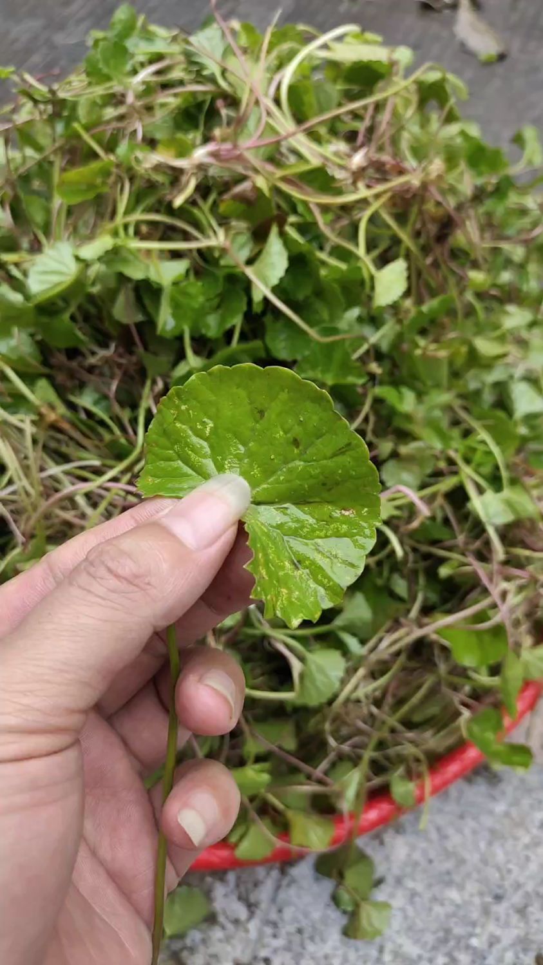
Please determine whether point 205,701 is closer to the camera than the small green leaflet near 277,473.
no
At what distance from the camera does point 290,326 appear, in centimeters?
28.9 cm
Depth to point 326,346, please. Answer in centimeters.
28.5 cm
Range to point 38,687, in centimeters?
19.0 cm
